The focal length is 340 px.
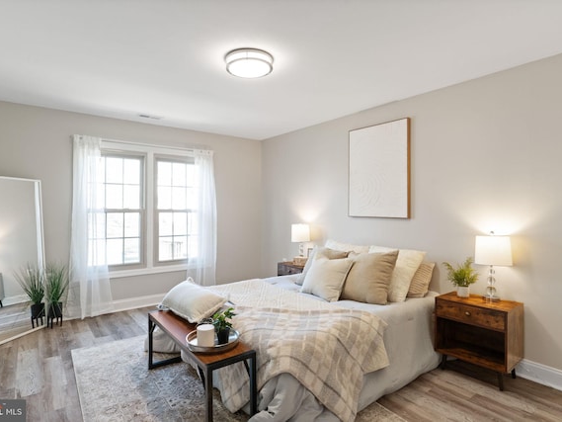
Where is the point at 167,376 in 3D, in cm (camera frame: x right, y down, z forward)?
(-90, 131, 264)

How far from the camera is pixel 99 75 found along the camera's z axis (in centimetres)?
292

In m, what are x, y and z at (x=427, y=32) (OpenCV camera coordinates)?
(0.95, -1.16, 2.21)

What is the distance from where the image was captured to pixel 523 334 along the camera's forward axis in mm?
2714

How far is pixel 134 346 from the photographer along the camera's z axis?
321 centimetres

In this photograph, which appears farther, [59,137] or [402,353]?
[59,137]

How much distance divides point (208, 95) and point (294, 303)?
7.30ft

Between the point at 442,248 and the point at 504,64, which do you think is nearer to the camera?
the point at 504,64

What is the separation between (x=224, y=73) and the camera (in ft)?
9.40

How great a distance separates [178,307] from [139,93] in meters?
2.19

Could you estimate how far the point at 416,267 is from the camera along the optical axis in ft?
10.1

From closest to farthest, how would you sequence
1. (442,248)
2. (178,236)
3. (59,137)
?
(442,248) → (59,137) → (178,236)

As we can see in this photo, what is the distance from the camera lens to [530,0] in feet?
6.22

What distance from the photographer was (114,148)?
4.32m

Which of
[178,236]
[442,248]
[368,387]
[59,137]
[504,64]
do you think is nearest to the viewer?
[368,387]

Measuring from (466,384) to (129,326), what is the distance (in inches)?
132

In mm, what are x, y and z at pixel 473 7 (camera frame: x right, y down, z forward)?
(1102, -1166, 1950)

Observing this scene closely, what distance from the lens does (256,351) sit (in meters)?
2.02

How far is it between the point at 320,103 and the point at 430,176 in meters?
1.37

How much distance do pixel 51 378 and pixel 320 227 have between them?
3206 millimetres

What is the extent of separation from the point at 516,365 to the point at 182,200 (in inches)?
166

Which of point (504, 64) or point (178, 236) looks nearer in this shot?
point (504, 64)

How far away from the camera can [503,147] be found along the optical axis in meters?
2.83
